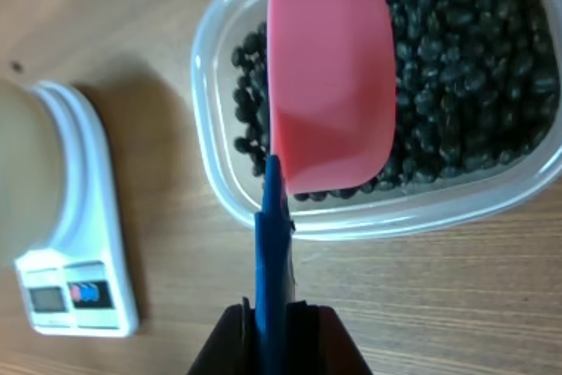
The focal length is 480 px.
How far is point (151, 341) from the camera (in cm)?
37.4
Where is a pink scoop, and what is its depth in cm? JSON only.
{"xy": [329, 39], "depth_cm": 12.7}
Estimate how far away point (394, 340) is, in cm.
25.1
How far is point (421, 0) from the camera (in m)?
0.197
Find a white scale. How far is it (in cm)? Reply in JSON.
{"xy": [77, 294], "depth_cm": 39.9}
